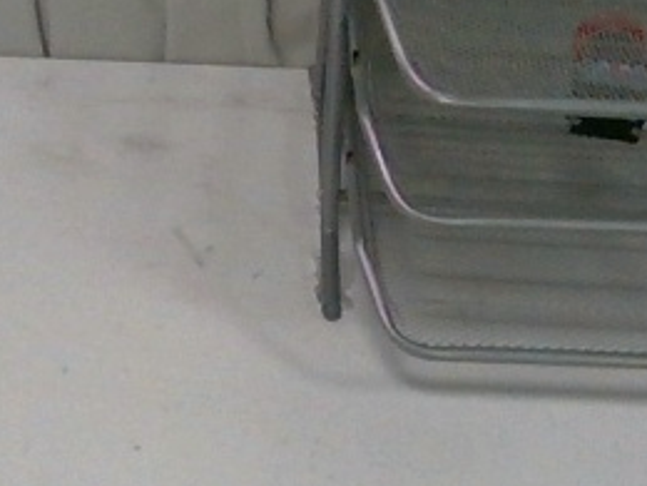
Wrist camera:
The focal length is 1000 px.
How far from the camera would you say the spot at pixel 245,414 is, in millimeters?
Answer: 451 mm
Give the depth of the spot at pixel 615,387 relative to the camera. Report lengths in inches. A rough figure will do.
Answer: 19 in
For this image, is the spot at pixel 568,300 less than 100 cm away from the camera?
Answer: yes
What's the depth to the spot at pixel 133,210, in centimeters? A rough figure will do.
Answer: 57 cm
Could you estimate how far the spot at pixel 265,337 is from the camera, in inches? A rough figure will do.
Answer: 19 in
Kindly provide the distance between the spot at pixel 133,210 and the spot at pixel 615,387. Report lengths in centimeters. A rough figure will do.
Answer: 27 cm
